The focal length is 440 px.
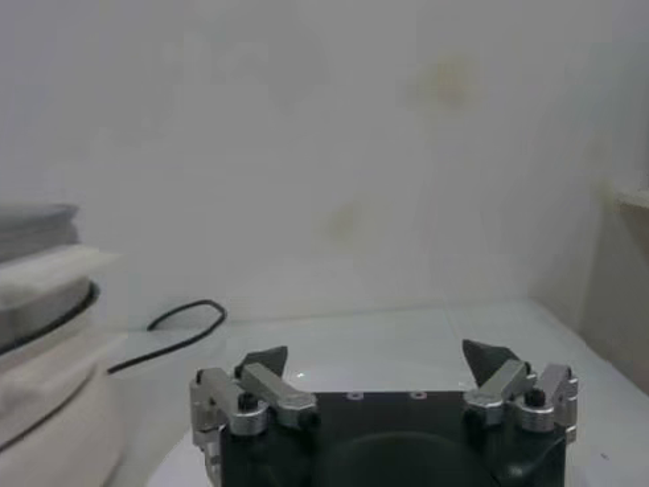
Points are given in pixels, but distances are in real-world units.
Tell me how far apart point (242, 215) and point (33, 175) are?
11.88 inches

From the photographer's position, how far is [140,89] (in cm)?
60.3

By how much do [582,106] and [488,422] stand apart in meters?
0.598

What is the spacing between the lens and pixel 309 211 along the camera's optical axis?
62.8 cm

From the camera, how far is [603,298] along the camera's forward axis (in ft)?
2.096

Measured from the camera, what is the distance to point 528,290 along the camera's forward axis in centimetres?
64.1

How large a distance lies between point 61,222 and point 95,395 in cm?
13.7

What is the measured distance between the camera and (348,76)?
1.930ft

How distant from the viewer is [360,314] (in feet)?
2.137

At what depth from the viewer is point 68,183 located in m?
0.644

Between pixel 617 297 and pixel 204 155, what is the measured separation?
0.653 meters

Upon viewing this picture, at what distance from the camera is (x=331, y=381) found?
1.447 feet

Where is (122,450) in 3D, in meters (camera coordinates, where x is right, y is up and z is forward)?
(-0.181, -0.186, 0.398)

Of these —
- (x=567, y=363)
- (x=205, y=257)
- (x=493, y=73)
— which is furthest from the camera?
(x=205, y=257)

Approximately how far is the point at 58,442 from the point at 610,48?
751 millimetres

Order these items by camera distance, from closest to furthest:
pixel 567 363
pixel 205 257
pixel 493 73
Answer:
pixel 567 363, pixel 493 73, pixel 205 257

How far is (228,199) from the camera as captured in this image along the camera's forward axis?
629mm

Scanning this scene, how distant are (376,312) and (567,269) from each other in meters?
0.299

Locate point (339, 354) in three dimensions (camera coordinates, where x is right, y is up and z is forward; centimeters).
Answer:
(1.9, -13.6, 53.6)

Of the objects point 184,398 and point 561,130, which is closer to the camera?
point 184,398

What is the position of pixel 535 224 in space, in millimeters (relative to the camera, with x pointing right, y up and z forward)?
(313, 28, 621)

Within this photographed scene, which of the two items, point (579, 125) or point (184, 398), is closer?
point (184, 398)

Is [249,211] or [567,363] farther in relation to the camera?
[249,211]
